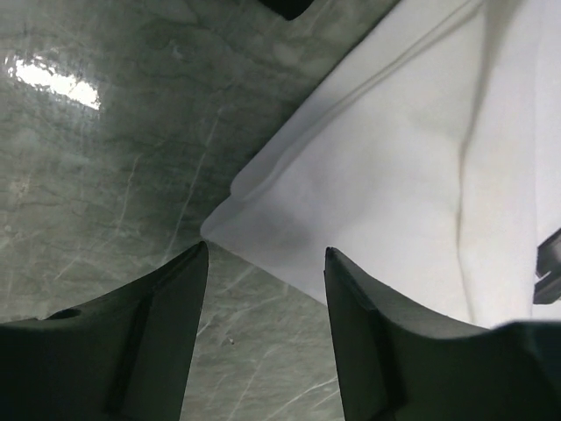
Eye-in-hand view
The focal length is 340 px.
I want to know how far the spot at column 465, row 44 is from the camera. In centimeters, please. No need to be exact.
Around 13 cm
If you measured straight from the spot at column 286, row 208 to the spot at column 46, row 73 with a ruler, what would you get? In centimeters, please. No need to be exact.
Around 10 cm
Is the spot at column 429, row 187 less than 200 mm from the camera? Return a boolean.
True
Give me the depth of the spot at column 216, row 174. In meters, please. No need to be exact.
Around 0.14 m
